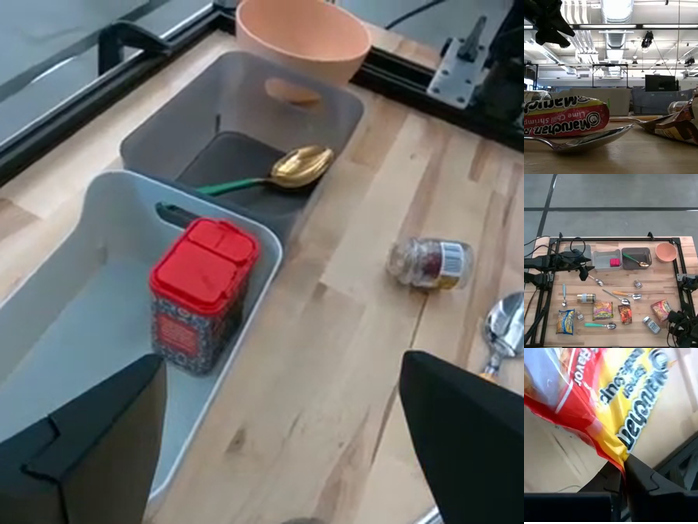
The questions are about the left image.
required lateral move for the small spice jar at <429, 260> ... right
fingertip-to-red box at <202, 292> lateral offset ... 32 mm left
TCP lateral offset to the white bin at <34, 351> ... 150 mm left
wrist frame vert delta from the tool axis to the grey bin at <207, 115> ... 43 mm up
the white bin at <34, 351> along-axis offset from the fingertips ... 206 mm
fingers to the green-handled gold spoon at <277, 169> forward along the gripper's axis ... 385 mm
